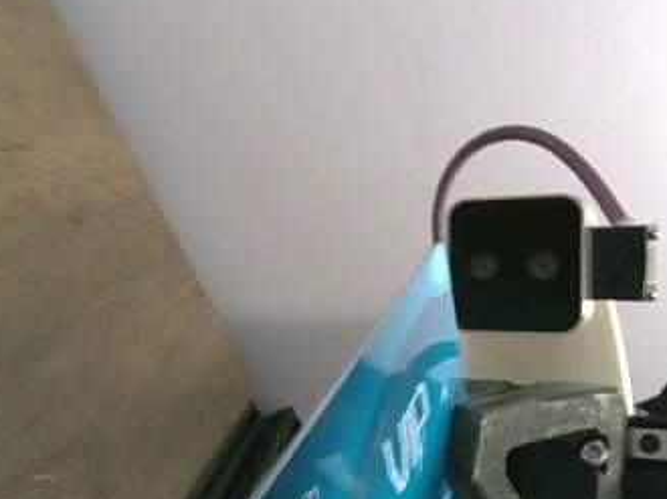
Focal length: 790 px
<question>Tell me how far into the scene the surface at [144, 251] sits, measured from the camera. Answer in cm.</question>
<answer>Its depth is about 63.0 cm.</answer>
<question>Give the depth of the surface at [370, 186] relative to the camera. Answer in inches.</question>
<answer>The depth is 29.2 in.</answer>
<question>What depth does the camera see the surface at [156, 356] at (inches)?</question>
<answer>22.3 in, roughly.</answer>
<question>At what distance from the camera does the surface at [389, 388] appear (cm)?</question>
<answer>13.1 cm.</answer>
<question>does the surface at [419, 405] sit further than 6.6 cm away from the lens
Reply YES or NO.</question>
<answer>YES.</answer>
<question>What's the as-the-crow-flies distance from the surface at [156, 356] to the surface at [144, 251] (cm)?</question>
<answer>Straight line: 10.1 cm.</answer>
